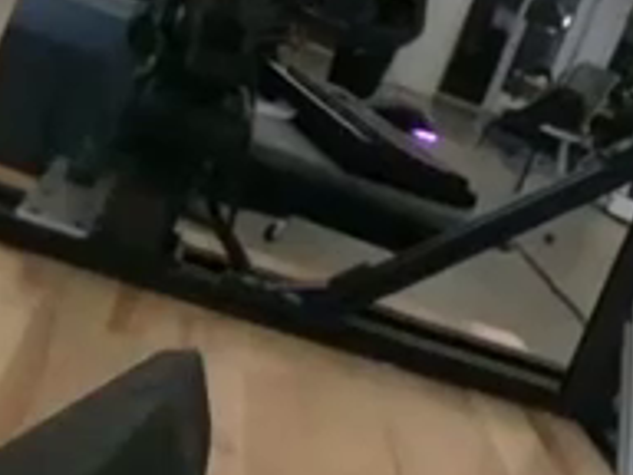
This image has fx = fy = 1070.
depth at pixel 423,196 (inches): 40
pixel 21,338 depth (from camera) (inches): 23
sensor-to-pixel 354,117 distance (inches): 44
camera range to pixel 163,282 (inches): 28
